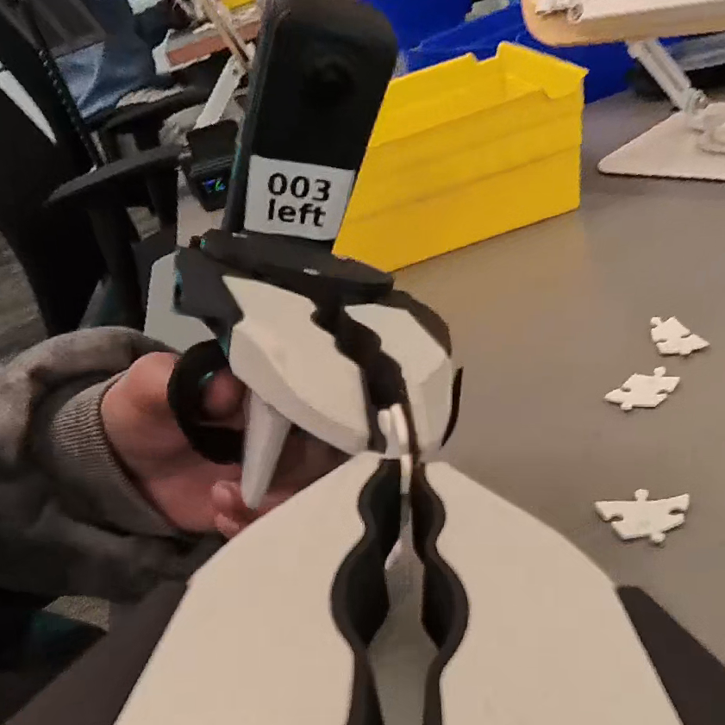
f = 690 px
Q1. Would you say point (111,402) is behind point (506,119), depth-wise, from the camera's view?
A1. no

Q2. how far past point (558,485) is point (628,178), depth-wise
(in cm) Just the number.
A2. 32.9

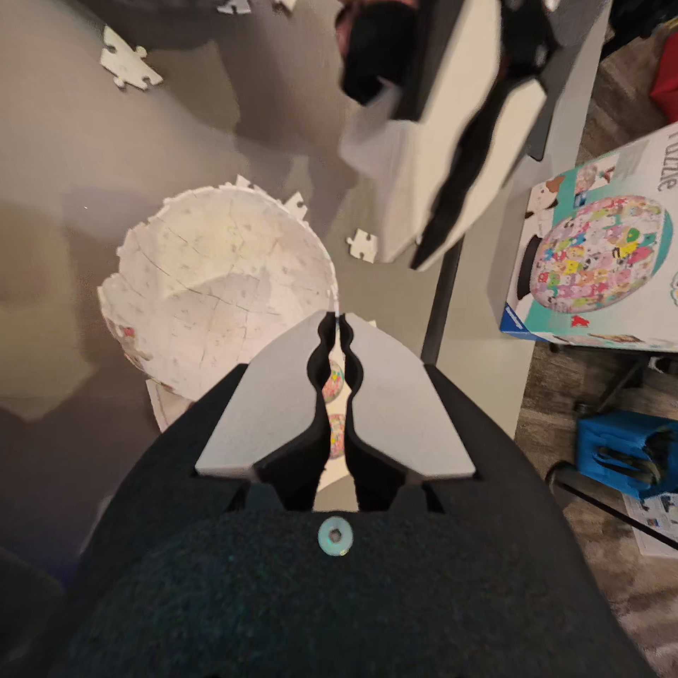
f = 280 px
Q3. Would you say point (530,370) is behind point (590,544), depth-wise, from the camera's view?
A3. no

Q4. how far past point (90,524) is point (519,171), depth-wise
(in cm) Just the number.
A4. 14.1

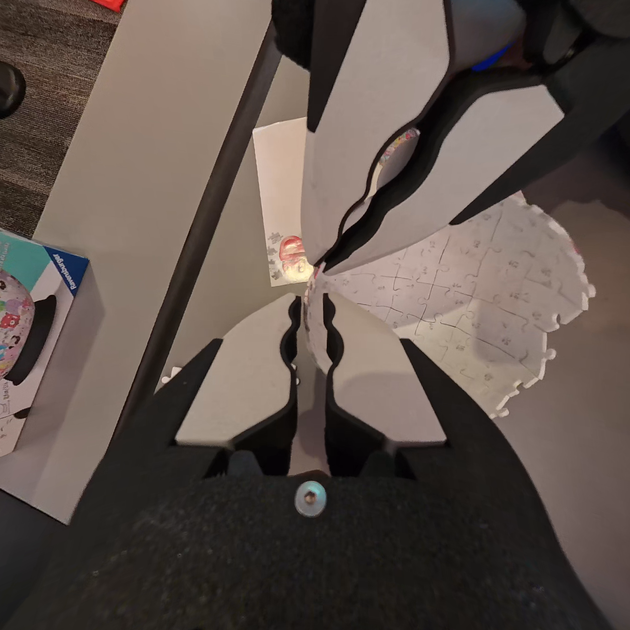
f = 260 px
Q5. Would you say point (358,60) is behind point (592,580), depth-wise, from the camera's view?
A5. no

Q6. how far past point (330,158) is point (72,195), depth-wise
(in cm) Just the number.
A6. 17.2

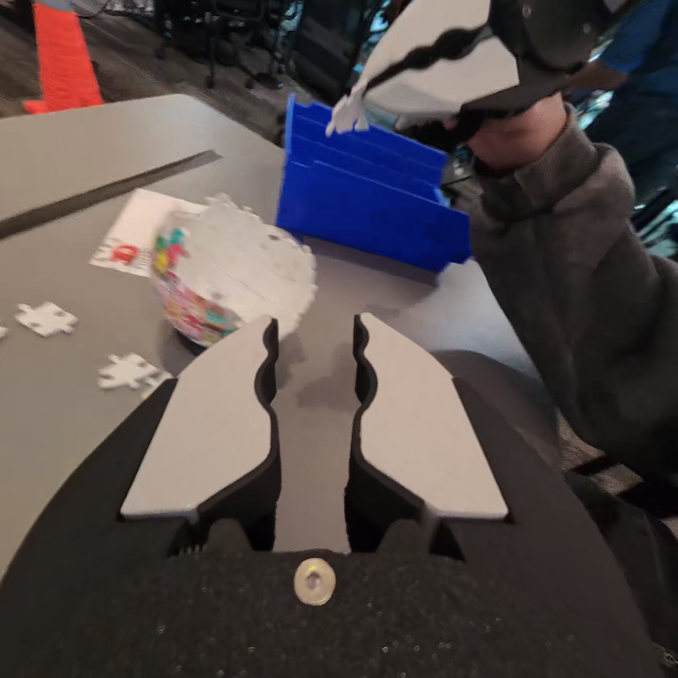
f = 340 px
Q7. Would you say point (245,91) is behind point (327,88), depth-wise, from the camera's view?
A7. yes

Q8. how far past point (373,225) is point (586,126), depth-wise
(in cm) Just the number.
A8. 88.2

